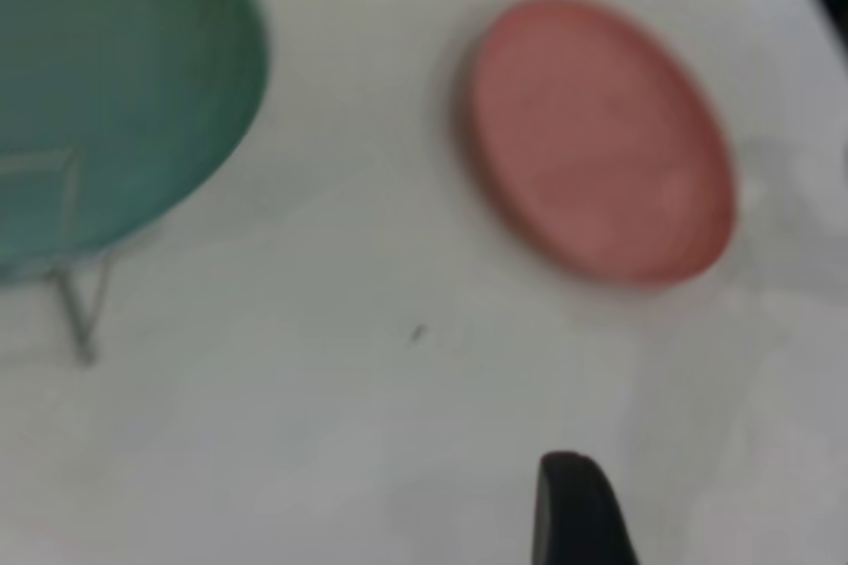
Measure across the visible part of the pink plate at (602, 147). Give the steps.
Real span ≈ 17.1 cm
Edges: (487, 35), (714, 262)
Span in pixels = √((714 - 487)² + (262 - 35)²) = 321 px
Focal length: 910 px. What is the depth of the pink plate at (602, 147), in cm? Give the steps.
Depth = focal length × real span / span in pixels = 910 × 17.1 / 321 = 48.5 cm
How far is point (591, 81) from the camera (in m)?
0.515
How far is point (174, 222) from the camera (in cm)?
38.2
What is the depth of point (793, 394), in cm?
49.8
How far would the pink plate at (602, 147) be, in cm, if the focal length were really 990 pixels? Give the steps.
Depth = focal length × real span / span in pixels = 990 × 17.1 / 321 = 52.7 cm
